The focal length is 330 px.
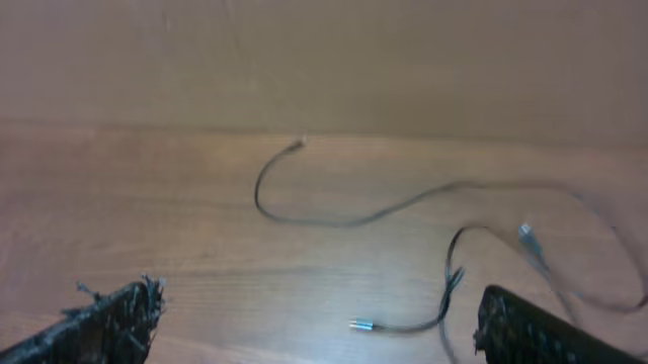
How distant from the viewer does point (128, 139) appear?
66.9 centimetres

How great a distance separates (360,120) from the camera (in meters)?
0.58

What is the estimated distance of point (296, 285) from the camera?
0.47 meters

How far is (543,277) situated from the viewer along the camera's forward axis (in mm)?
439

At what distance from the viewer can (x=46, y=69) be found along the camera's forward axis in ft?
1.94

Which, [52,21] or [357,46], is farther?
[52,21]

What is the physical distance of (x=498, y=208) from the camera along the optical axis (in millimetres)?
499

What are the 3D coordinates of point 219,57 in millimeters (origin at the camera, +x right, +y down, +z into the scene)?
(-160, -193, 512)

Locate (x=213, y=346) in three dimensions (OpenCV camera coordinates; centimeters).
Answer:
(-14.5, 22.2, 43.7)

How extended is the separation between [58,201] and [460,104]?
727 millimetres

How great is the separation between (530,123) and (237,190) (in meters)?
0.50

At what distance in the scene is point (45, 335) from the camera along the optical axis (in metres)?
0.06

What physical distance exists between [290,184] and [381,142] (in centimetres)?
18.1

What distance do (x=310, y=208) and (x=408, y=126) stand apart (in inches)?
8.81

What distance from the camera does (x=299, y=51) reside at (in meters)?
0.48

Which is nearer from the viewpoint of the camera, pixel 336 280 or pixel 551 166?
pixel 336 280

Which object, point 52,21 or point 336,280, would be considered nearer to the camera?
point 336,280

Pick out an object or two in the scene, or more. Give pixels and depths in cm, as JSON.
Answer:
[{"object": "silver plug", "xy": [363, 324], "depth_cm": 43.2}]
